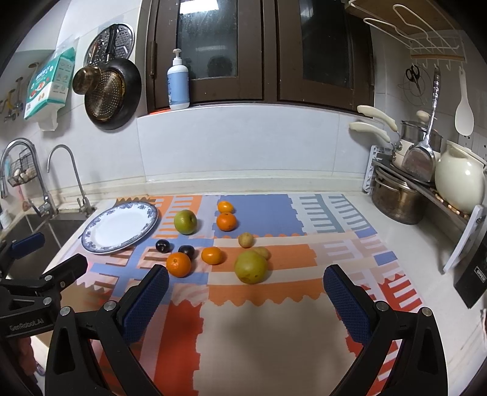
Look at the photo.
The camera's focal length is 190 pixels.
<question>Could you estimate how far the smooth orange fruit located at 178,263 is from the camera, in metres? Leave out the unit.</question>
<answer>0.263</answer>
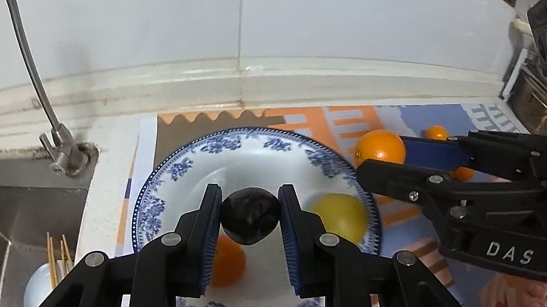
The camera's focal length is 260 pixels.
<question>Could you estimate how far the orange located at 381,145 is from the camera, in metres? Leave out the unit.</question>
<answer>0.136</answer>
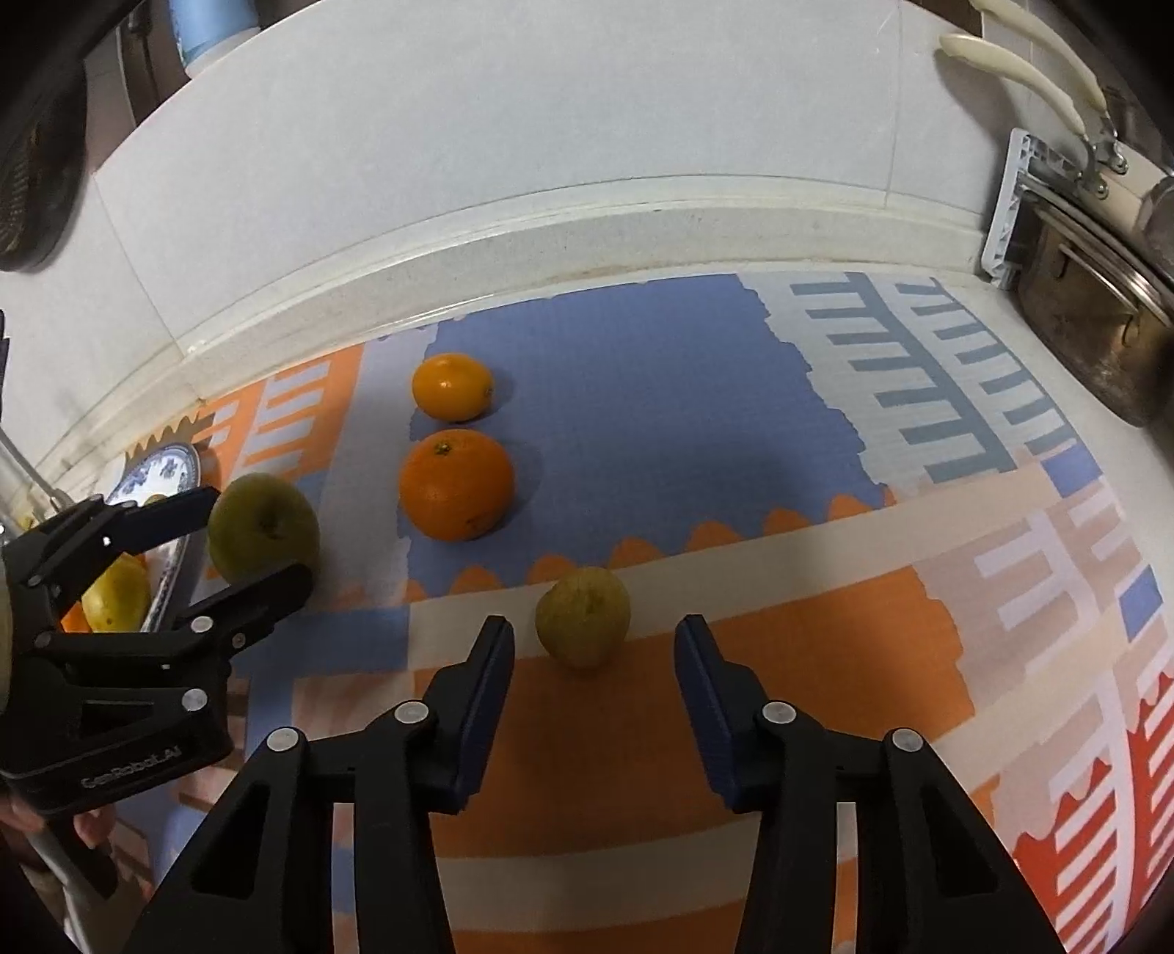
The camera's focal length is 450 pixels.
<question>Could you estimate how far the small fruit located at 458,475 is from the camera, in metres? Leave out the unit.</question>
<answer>0.142</answer>
